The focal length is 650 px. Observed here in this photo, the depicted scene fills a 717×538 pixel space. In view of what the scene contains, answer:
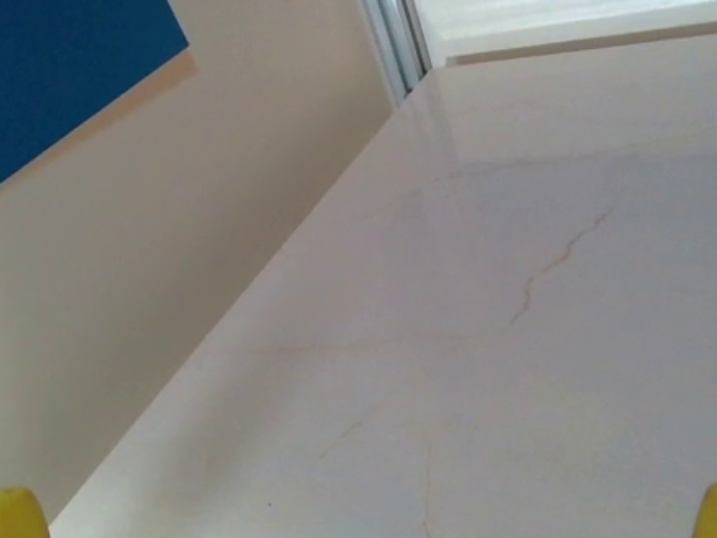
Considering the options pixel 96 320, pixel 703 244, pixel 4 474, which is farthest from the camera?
pixel 96 320

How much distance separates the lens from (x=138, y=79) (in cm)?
40.5

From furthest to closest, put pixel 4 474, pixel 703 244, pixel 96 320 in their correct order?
pixel 96 320 → pixel 4 474 → pixel 703 244

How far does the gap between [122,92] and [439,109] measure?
25.8cm

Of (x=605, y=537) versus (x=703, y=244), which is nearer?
(x=605, y=537)

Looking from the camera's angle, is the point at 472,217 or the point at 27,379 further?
the point at 472,217

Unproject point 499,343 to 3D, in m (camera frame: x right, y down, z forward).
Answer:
(0.067, 0.035, 0.308)

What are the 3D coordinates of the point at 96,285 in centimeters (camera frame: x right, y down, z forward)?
(-15.8, 1.0, 38.7)

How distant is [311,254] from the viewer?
0.43 metres

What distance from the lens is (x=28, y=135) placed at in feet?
1.14

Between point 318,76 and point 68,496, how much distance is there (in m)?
0.38

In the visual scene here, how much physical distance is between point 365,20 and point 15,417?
45.0 centimetres

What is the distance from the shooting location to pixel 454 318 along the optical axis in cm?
33.3

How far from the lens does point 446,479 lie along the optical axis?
25.9 centimetres

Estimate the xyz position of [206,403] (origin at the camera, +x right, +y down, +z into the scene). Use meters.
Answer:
(-0.082, 0.073, 0.348)

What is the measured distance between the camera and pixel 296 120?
53.7 cm

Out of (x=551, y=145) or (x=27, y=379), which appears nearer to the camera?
(x=27, y=379)

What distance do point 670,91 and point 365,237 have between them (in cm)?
22.9

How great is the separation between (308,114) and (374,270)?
0.21 metres

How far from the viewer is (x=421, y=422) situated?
0.29 m

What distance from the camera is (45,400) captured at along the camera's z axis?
363mm

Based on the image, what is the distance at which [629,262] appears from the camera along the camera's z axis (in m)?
0.32

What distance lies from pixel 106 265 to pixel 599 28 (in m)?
0.44
